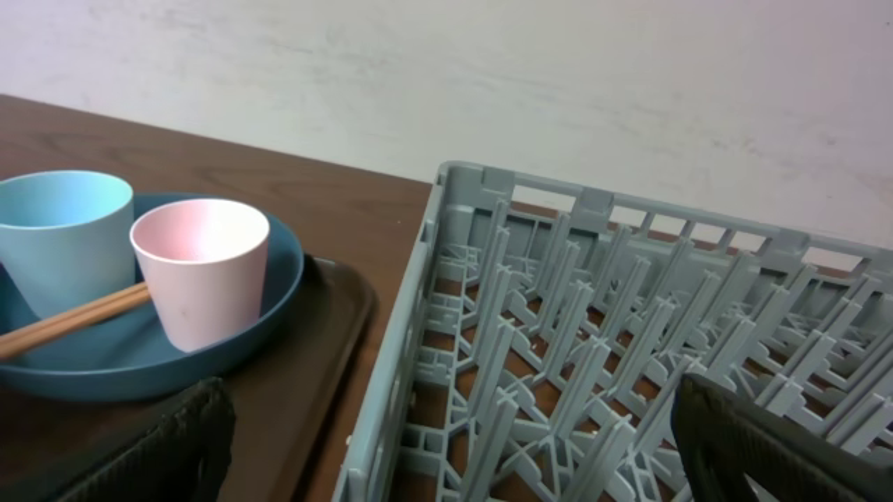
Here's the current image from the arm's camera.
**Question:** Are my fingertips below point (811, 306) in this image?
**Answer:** Yes.

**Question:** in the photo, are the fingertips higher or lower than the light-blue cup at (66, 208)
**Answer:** Lower.

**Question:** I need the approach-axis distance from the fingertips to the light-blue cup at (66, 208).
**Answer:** 20.9 cm.

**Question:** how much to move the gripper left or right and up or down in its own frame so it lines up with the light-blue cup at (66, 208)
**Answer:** Left 25.2 cm and down 2.8 cm.

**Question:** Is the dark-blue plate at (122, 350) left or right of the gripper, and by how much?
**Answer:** Left 20.7 cm.

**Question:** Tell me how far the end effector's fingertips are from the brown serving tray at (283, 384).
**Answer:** 22.8 cm.

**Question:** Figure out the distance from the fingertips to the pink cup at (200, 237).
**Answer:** 27.1 cm.

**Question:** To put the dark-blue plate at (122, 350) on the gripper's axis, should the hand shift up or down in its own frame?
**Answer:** Down.

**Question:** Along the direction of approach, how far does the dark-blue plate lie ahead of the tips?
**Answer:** 16.1 cm.

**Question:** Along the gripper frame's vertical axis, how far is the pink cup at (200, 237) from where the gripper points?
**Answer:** Down 4.9 cm.

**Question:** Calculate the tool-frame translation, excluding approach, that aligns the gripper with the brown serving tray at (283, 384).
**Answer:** Left 10.3 cm and down 13.0 cm.

